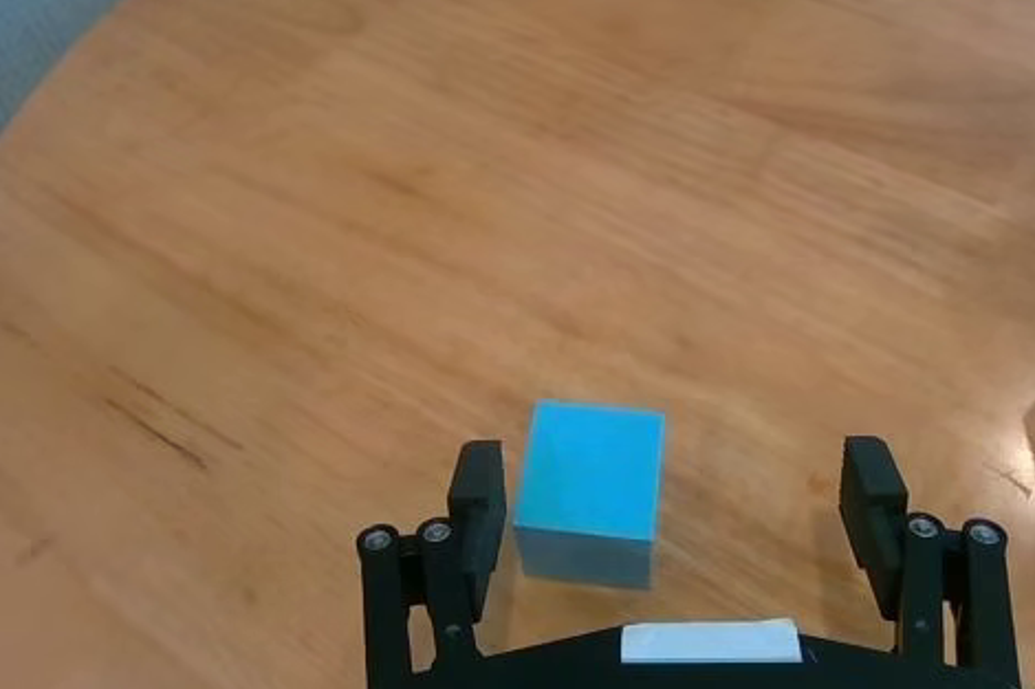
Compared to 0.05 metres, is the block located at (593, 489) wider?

No

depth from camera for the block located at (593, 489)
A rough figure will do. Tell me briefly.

It's about 0.18 metres away.

